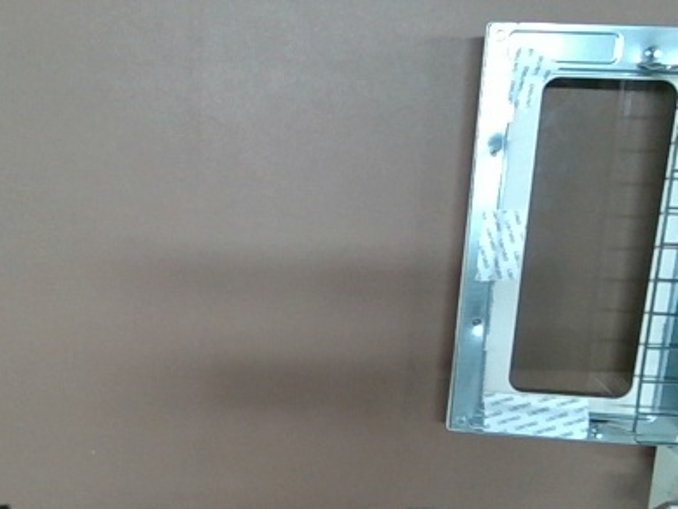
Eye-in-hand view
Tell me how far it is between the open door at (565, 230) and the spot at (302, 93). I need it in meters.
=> Around 0.223 m.
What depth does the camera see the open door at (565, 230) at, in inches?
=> Around 20.8 in.
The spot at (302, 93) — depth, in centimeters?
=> Around 50.1 cm.
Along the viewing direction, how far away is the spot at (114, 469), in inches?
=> Around 21.1 in.
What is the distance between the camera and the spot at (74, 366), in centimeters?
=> Around 52.2 cm.
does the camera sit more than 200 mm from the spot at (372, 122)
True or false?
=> True.
